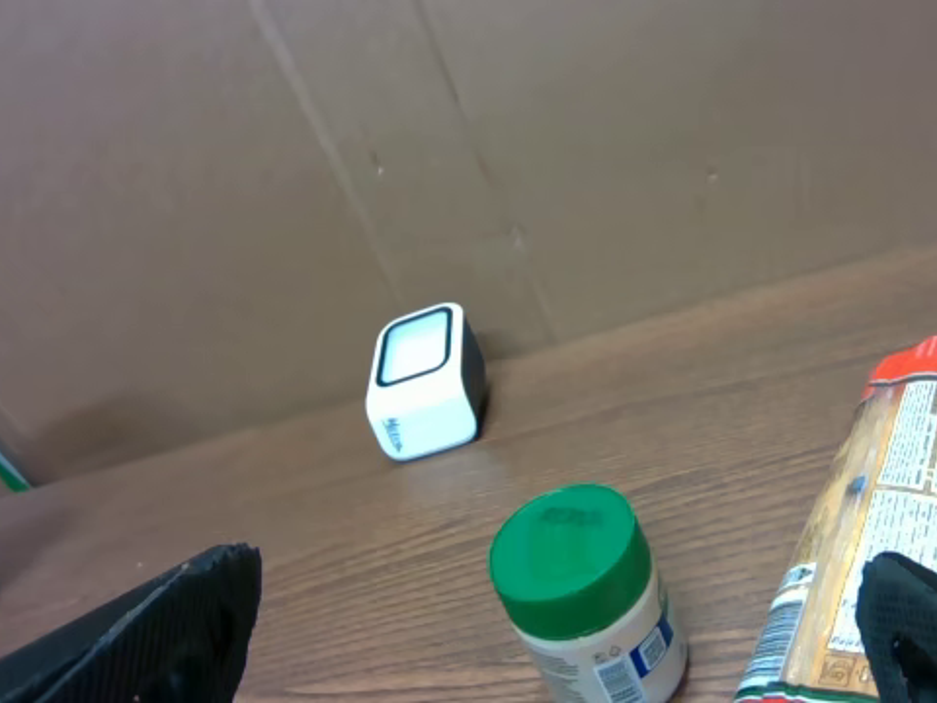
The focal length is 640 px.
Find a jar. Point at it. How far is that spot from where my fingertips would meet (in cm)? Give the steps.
Where the fingertips would meet: at (557, 582), depth ≈ 9.5 cm
Jar: at (574, 575), depth ≈ 24.2 cm
Forward = object depth - fingertip depth = 24.2 - 9.5 = 14.7 cm
Right of the fingertips ≈ 0.6 cm
Down from the fingertips ≈ 5.1 cm
Distance = sqrt(forward^2 + right^2 + down^2) = sqrt(14.7^2 + 0.6^2 + 5.1^2) = 15.6 cm
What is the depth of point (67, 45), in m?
0.589
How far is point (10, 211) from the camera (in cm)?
69.0
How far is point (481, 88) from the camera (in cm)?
55.3
